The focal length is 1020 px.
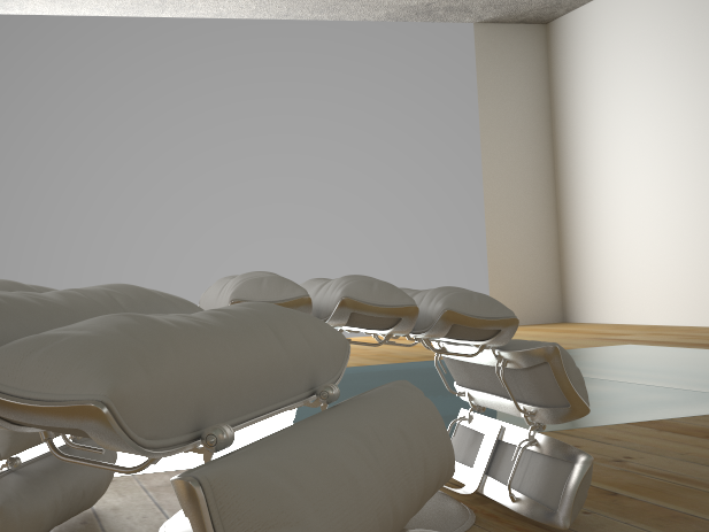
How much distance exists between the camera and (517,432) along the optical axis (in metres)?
1.77

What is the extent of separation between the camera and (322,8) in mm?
7527

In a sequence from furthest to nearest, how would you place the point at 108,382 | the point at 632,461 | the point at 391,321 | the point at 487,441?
1. the point at 632,461
2. the point at 487,441
3. the point at 391,321
4. the point at 108,382

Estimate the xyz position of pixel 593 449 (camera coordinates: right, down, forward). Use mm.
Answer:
(545, 421, 2371)

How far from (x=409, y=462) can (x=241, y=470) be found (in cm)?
28

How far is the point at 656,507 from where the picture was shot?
1776mm

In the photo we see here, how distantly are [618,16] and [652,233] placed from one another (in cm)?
162

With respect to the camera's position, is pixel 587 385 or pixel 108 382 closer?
pixel 108 382

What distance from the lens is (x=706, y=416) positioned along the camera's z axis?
2810 mm

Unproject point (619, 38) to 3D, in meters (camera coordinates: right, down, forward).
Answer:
(1.92, -1.65, 7.58)

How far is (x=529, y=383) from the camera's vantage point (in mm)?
1664

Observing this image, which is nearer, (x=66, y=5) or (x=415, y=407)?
(x=415, y=407)

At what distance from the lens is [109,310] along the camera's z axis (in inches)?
38.3

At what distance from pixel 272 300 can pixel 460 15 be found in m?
6.89

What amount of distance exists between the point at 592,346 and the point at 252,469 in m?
5.15

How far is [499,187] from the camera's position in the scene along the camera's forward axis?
8.31 metres

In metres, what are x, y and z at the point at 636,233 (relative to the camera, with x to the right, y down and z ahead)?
(2.02, -0.23, 7.50)

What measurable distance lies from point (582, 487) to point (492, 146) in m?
6.87

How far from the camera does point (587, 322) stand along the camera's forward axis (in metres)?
8.14

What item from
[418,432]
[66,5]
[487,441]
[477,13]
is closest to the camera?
[418,432]

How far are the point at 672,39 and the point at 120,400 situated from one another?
6.96 meters

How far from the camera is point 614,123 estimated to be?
769 centimetres

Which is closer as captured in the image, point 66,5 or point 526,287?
point 66,5
